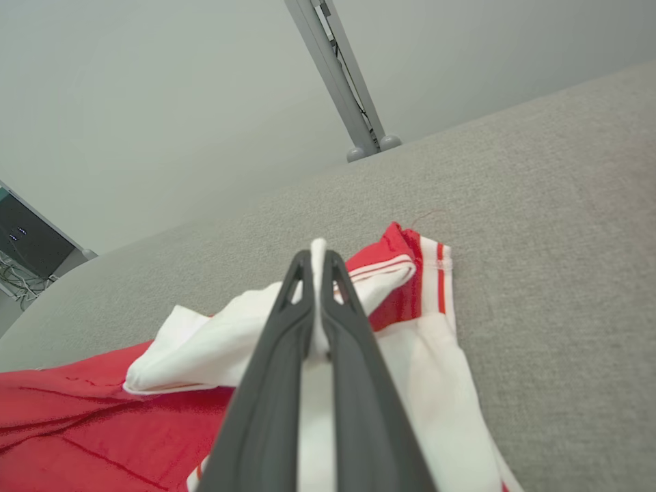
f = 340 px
dark box position in the image: 11,235
